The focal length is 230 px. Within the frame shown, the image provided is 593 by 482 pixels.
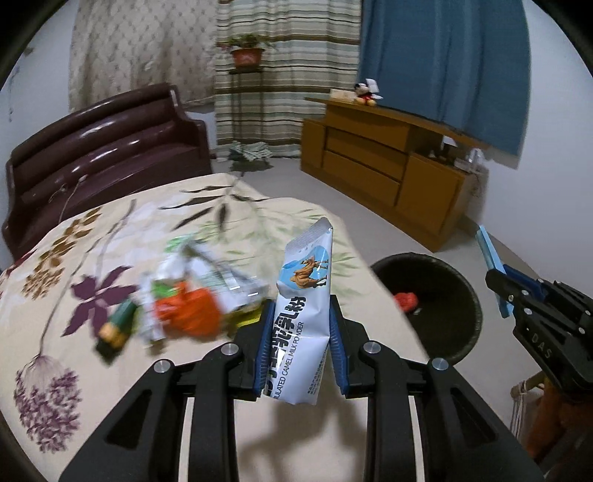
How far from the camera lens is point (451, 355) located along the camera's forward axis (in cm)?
26.8

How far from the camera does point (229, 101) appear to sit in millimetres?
1819

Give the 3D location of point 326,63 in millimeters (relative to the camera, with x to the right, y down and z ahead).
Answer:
(243, -1690, 1549)

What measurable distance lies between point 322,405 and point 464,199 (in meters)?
1.40

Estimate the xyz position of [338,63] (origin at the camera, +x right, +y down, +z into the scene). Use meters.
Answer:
(0.356, -1.717, 1.556)

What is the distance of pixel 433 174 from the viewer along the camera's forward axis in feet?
3.25

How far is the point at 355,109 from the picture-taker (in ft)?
3.81

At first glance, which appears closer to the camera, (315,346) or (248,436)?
(315,346)

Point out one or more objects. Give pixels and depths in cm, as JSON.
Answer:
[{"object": "white sachet", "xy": [304, 296], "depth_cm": 11.0}, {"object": "floral bedspread", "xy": [111, 237], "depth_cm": 27.4}, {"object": "dark bin", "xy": [440, 296], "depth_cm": 41.6}]

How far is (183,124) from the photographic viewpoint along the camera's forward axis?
1578 millimetres

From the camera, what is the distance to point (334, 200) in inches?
62.53

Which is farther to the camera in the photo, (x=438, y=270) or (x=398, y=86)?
(x=398, y=86)

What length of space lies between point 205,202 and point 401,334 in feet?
1.19

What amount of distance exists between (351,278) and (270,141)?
215.7 centimetres

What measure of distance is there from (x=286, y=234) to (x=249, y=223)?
0.184ft

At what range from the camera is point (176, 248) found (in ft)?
0.74

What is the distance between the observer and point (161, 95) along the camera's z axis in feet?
4.85

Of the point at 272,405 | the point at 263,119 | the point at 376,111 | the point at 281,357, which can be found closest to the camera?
the point at 281,357
